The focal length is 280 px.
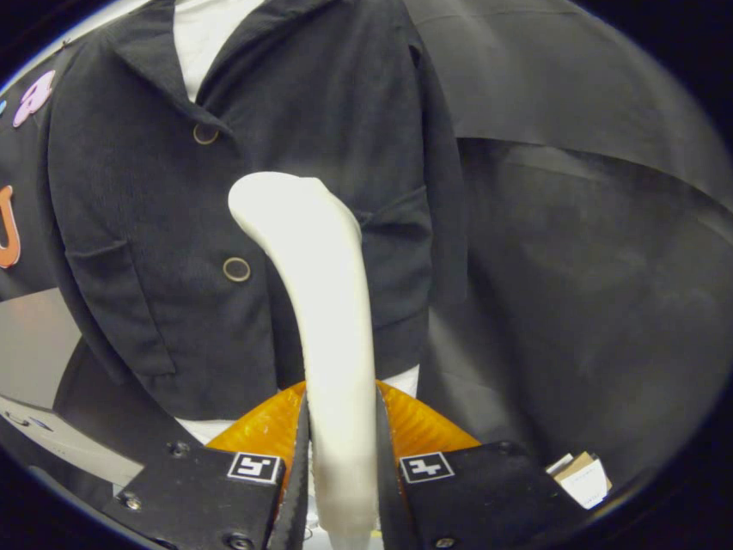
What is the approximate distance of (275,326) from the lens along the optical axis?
23.2 centimetres

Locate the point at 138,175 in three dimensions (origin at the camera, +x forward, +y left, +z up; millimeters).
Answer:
(134, 161, 83)

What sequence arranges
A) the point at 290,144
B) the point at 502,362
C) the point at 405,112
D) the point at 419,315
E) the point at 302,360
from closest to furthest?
the point at 290,144, the point at 405,112, the point at 302,360, the point at 419,315, the point at 502,362

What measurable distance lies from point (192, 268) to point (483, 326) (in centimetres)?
64.5

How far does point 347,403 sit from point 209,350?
172 mm

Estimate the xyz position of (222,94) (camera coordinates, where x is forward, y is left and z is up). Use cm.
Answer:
(14.1, 10.4, 15.6)

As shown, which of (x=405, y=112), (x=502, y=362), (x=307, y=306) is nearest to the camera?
(x=307, y=306)

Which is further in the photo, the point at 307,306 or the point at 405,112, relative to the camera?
the point at 405,112

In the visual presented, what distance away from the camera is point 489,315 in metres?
0.602

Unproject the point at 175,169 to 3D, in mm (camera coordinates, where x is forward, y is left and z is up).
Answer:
(148, 134, 87)

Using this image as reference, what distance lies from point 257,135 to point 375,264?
0.529 ft

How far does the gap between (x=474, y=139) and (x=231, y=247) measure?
47.9 cm

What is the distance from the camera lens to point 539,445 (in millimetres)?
525

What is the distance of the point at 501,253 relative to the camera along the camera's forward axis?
1.643 ft

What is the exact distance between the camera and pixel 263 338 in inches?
8.87

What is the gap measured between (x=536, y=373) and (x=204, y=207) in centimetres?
68.8

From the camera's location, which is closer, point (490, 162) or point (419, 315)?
point (419, 315)

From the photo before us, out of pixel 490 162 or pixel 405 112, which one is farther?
pixel 490 162

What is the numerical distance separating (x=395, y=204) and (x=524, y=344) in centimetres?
49.9

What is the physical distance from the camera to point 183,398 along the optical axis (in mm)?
216

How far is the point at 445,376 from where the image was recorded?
0.849m

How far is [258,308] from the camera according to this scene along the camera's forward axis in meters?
0.216

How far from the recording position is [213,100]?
14.1cm
